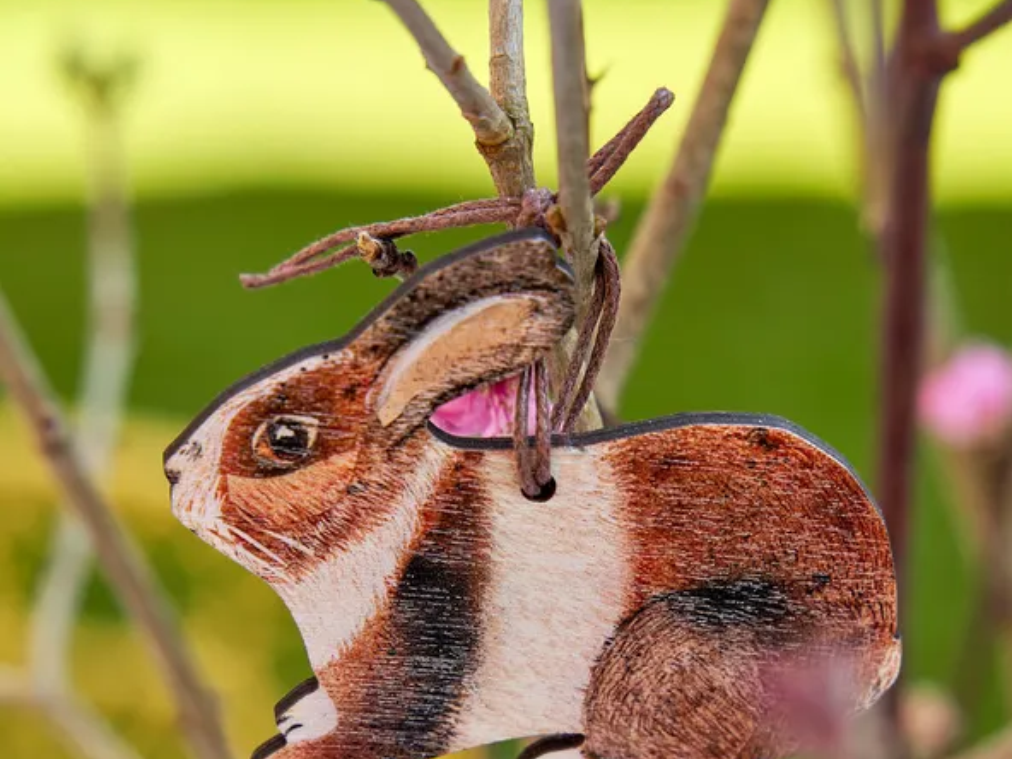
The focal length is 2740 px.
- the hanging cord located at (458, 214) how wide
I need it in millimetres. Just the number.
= 2
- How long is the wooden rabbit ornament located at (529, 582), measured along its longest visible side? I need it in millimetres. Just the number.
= 80
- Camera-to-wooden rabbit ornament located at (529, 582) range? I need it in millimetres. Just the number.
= 290
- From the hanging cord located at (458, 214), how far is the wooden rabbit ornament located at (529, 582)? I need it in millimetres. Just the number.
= 41
